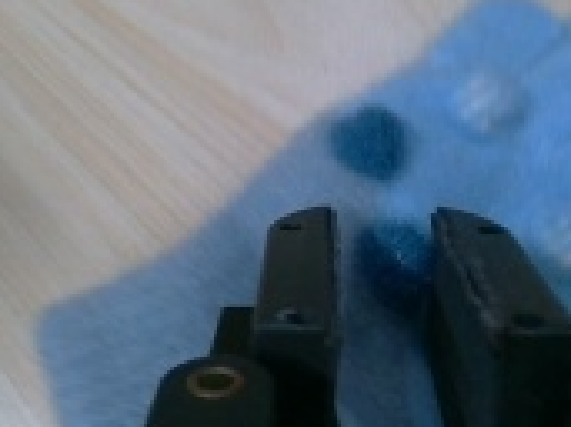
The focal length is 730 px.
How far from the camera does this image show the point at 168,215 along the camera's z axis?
0.507 feet

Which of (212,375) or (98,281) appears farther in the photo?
(98,281)

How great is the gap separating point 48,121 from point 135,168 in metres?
0.026

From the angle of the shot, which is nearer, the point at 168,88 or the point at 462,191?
the point at 462,191

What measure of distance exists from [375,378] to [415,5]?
0.303 feet

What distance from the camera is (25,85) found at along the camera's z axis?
0.175 metres

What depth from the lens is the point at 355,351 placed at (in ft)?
0.331

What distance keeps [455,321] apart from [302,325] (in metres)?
0.021

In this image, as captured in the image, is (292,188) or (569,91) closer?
(569,91)

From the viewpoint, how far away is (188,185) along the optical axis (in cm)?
15.6

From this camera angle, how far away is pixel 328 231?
9.5cm

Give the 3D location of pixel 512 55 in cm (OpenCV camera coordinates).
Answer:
(3.7, -2.6, 11.7)

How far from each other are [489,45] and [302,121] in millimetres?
47

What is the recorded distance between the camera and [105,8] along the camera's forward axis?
17.7 centimetres

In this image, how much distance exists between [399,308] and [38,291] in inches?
3.37

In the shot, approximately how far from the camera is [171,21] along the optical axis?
0.172 metres

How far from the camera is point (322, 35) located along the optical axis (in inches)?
6.35

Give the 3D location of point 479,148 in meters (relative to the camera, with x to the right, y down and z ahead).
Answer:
(0.029, -0.010, 0.107)

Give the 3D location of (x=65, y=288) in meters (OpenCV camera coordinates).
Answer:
(-0.046, 0.016, 0.154)

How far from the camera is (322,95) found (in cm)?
15.6

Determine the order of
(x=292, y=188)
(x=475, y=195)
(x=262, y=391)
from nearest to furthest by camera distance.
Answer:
(x=262, y=391) → (x=475, y=195) → (x=292, y=188)

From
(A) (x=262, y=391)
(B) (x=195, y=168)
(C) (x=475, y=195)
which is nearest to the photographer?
(A) (x=262, y=391)
